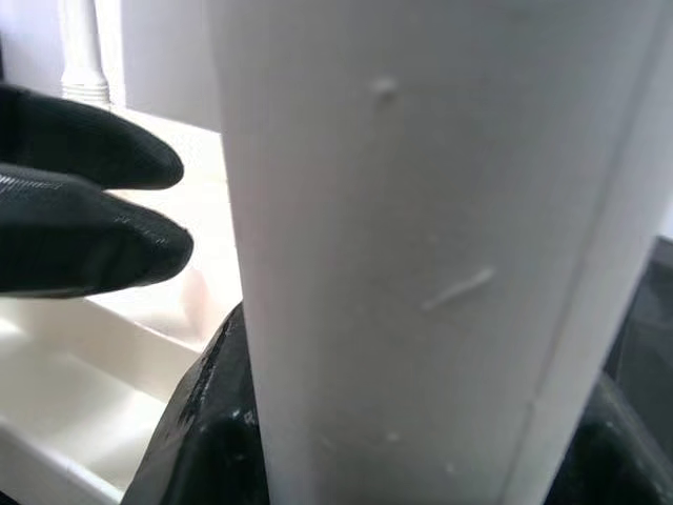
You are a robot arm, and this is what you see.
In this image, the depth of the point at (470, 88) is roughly 40 mm.
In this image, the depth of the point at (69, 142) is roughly 139 mm.
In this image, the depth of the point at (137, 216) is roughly 97 mm.
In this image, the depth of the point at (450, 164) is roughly 43 mm.
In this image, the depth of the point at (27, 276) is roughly 83 mm.
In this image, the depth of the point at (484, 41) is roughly 38 mm.
